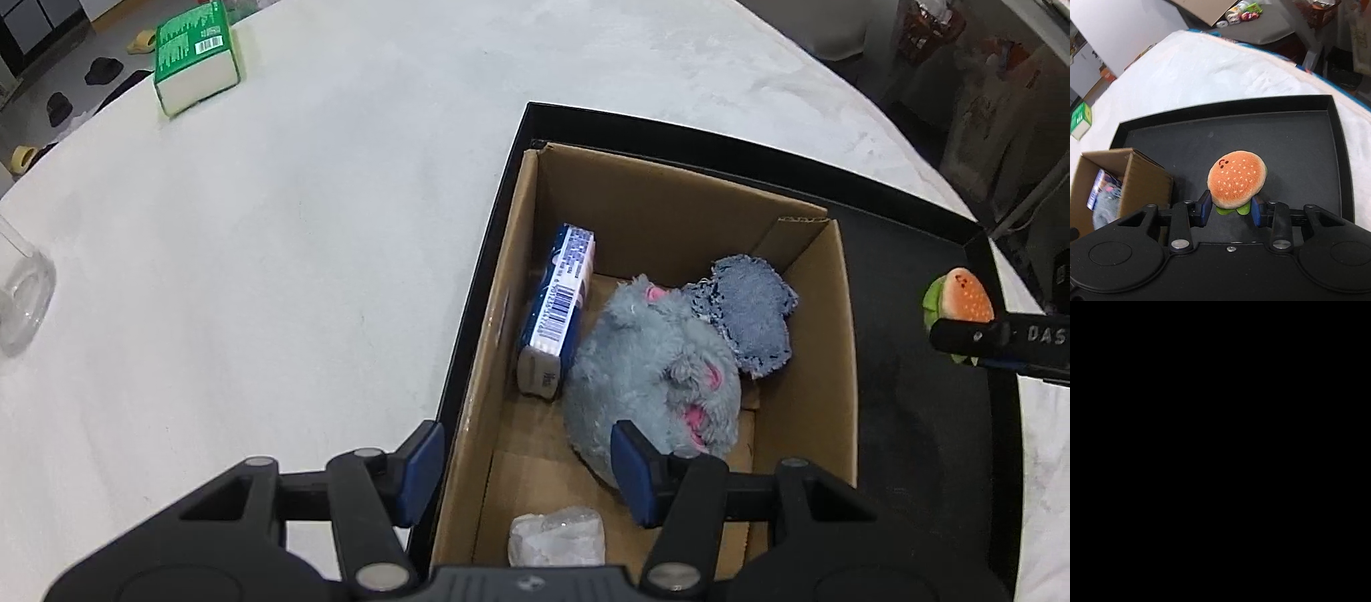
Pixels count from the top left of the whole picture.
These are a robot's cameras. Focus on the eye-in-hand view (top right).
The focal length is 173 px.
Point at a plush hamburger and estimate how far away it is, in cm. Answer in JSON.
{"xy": [1236, 181], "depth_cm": 11.9}
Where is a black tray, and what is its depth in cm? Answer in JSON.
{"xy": [1340, 148], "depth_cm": 18.4}
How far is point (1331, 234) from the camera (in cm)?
5.6
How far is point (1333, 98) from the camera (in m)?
0.197
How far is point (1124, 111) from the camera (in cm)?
40.5
